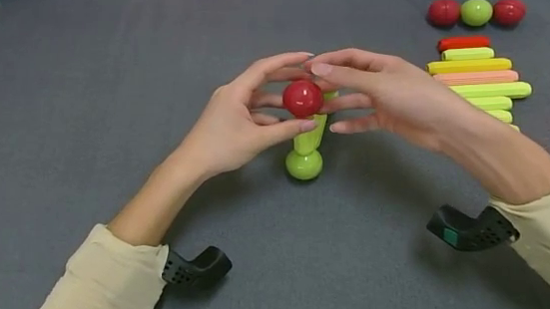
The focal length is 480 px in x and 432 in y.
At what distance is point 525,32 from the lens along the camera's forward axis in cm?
55.0

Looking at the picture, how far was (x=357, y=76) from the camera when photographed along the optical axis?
0.367m

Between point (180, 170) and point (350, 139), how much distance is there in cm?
18.9

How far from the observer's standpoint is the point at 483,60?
1.707ft

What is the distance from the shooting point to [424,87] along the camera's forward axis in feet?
1.129

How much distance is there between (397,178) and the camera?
1.556 ft

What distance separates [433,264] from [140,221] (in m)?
0.248

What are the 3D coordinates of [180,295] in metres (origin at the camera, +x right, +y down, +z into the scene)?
(-0.079, 0.129, 0.423)

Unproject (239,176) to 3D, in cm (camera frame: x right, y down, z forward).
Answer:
(-3.5, 2.3, 48.3)

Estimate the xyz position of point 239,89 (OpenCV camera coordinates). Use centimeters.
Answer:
(-2.9, -5.8, 38.3)

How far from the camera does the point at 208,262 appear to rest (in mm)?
398

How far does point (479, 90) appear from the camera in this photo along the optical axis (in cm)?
49.8

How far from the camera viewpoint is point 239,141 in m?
0.389

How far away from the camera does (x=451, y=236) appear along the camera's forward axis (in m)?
0.372
